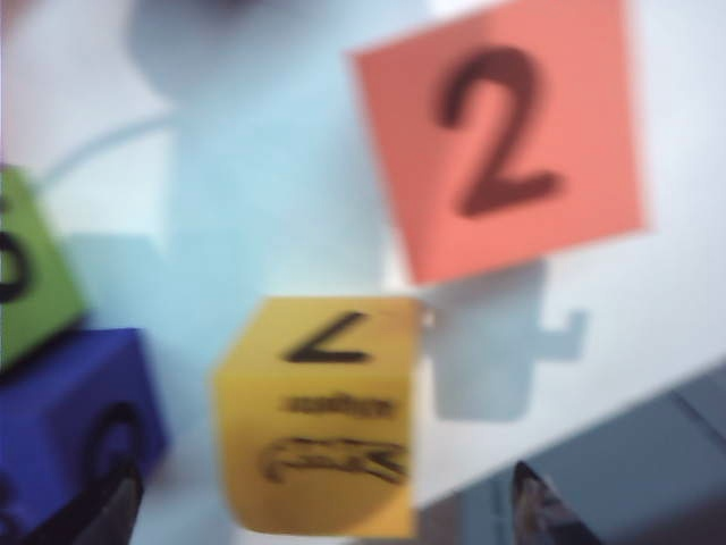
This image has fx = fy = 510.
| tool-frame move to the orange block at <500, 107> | Right 3.3 cm, up 6.0 cm, forward 3.5 cm. |
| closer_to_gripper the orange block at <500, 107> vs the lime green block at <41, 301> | The orange block. |
